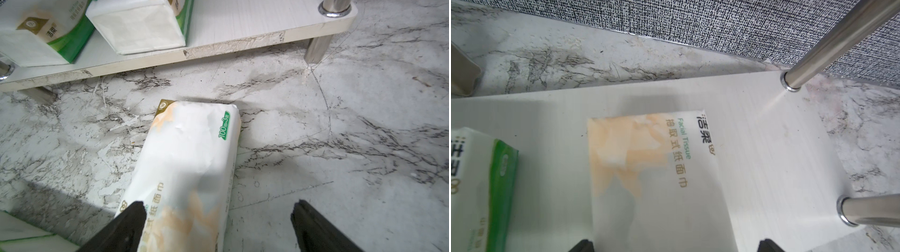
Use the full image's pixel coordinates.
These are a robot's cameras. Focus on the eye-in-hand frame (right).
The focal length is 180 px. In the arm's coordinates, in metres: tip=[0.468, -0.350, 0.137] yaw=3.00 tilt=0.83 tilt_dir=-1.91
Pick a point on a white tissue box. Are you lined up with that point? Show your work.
White tissue box: pixel (661, 205)
Going straight down, the gripper lands at: (670, 245)
Gap right in the picture ≈ -0.006 m
Gap up in the picture ≈ 0.020 m
Picture right, in the arm's axes = (cos(yaw), sin(yaw)) = (cos(3.00), sin(3.00)) = (-0.990, 0.141)
Picture up, in the arm's axes = (-sin(yaw), cos(yaw)) = (-0.141, -0.990)
Move = gap right × picture right + gap up × picture up = -0.006 × (-0.990, 0.141) + 0.020 × (-0.141, -0.990) = (0.003, -0.021) m
Goal = tip + move = (0.468, -0.350) + (0.003, -0.021) = (0.471, -0.371) m
Length of the move = √(0.003² + (-0.021)²) = 0.021 m
Lined up (within 0.02 m)? 0.021 ≥ 0.02, so no
